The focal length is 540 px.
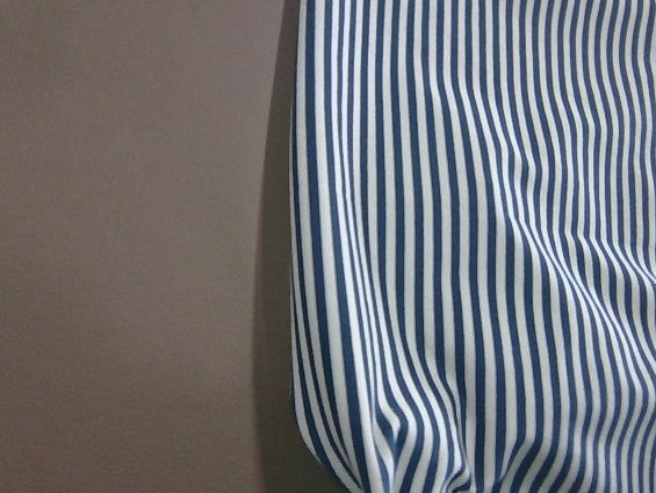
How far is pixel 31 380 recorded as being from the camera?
0.15 metres

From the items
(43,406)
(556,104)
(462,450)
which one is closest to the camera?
(43,406)

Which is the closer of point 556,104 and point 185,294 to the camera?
point 185,294

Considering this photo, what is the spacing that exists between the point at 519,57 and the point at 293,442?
0.17 m

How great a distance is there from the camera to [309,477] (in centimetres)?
16.7

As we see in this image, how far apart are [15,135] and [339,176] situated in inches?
3.86

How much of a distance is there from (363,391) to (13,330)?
10.0cm

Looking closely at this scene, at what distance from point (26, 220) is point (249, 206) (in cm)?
6.5

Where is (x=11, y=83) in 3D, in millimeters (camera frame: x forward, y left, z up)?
(164, 95, 49)

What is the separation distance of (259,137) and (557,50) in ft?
0.45

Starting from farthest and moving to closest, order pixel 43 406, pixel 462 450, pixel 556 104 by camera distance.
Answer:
pixel 556 104
pixel 462 450
pixel 43 406

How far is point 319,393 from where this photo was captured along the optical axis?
0.534ft

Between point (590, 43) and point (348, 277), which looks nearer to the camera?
point (348, 277)

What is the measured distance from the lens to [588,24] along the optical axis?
0.766ft

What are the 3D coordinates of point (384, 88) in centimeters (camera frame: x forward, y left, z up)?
(19.8, -2.1, 5.8)

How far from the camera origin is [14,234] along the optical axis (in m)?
0.16

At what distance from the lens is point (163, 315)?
16.4 centimetres

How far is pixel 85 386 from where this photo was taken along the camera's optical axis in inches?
6.09

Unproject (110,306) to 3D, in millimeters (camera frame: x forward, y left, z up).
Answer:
(160, 64, -18)

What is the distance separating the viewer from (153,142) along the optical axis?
17.2 centimetres

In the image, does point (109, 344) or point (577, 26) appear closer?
point (109, 344)

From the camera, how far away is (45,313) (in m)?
0.15

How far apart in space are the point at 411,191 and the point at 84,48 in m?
0.12
